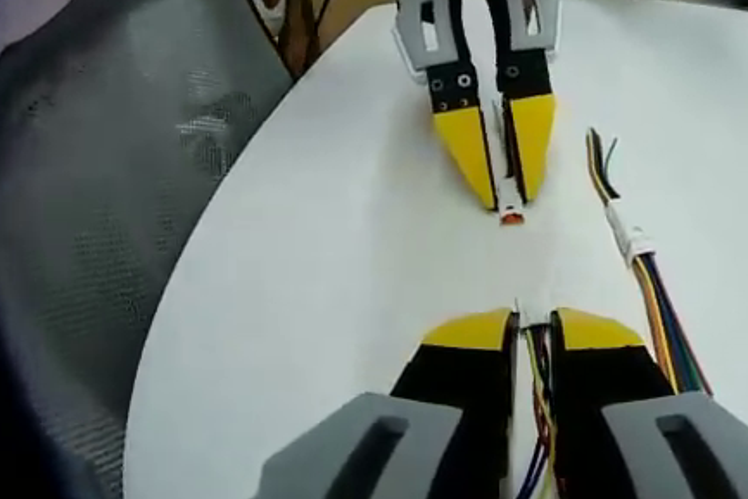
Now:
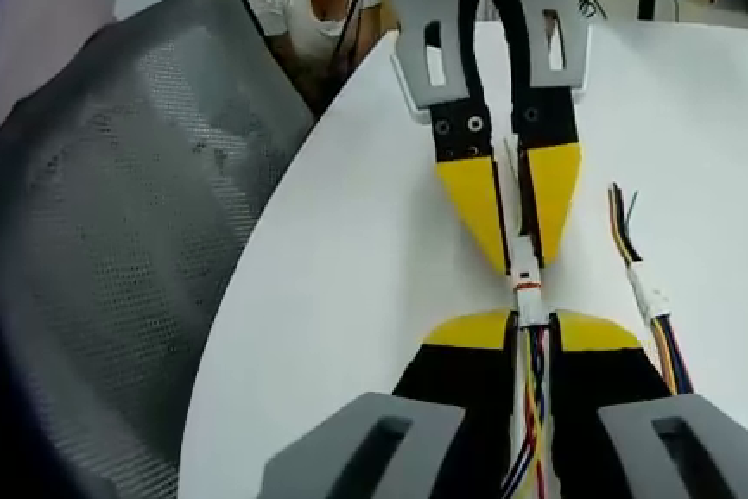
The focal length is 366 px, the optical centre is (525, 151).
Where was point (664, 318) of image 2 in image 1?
[647, 257]
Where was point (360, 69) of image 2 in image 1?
[346, 33]
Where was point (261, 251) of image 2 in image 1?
[232, 200]
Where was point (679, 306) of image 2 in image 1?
[666, 249]
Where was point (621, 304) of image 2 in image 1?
[602, 245]
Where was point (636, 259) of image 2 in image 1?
[614, 196]
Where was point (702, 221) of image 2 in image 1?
[687, 169]
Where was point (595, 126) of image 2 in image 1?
[575, 83]
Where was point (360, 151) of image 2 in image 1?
[338, 107]
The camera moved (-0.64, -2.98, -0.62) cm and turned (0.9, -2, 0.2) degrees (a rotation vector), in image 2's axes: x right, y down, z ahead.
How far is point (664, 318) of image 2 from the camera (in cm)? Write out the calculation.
Match in image 1: (647, 257)
Lens distortion: too large to triangulate
Depth by eye ≈ 14.4 cm
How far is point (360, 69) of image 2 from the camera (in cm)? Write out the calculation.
Match in image 1: (346, 33)
Lens distortion: too large to triangulate
Depth by eye ≈ 40.5 cm
